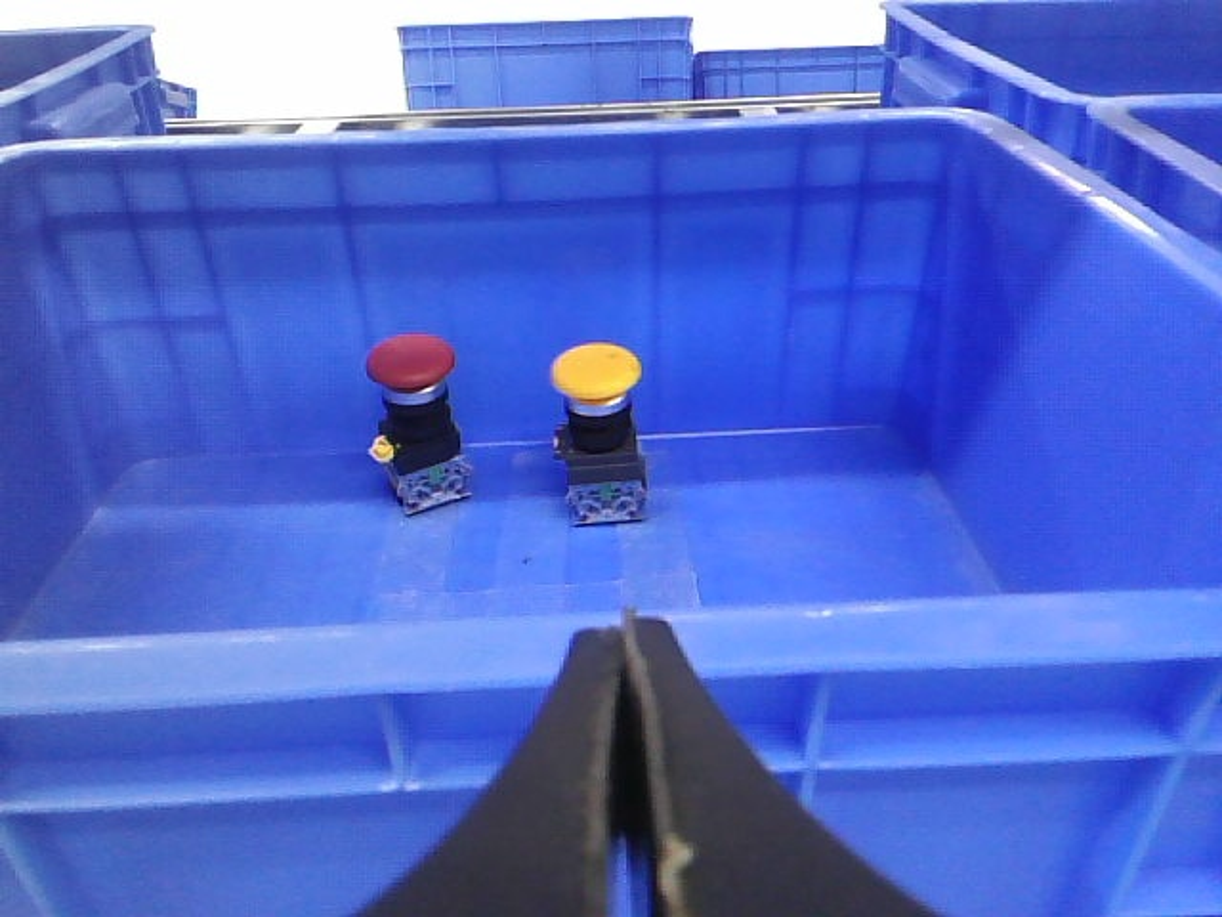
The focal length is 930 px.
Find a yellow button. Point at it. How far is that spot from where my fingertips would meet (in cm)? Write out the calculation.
Where the fingertips would meet: pixel (623, 693), depth ≈ 11.7 cm
Yellow button: pixel (592, 373), depth ≈ 39.0 cm
Ahead = object depth - fingertip depth = 39.0 - 11.7 = 27.3 cm
Right of the fingertips ≈ -1.1 cm
Down from the fingertips ≈ -5.9 cm
Straight-line distance = √(ahead² + right² + down²) = √(27.3² + (-1.1)² + (-5.9)²) = 28.0 cm
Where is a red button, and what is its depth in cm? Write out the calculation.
Pixel: (409, 362)
Opposite edges: (367, 362), (455, 362)
Size in the image = 455 - 367 = 88 px
True size ≈ 3.8 cm
Distance from the camera = focal length · true size / size in the image = 930 · 3.8 / 88 = 40.2 cm
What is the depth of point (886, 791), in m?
0.172
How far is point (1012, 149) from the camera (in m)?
0.362
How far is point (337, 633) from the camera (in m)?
0.151
